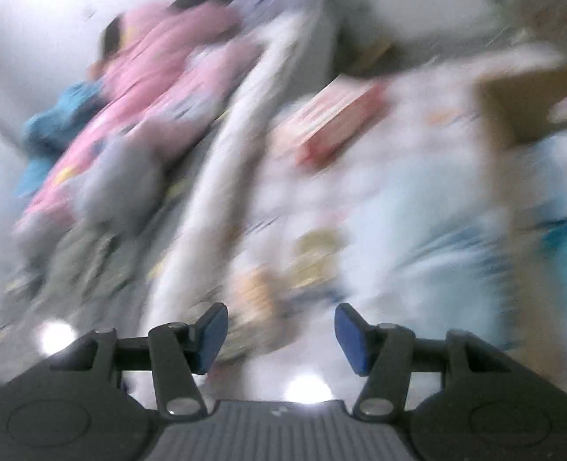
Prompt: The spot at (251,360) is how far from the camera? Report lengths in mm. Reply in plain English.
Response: Looking through the camera, the spot at (251,360) is about 347 millimeters away.

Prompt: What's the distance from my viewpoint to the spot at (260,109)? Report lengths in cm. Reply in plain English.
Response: The range from the camera to the spot at (260,109) is 68.4 centimeters.

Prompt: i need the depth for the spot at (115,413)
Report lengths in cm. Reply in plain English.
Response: The distance between the lens and the spot at (115,413) is 4.9 centimeters.

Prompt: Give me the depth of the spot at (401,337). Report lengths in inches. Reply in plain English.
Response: The spot at (401,337) lies at roughly 3.3 inches from the camera.

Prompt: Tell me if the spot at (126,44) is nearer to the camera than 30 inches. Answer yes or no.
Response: No.

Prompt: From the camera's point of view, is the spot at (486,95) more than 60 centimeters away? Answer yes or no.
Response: No.

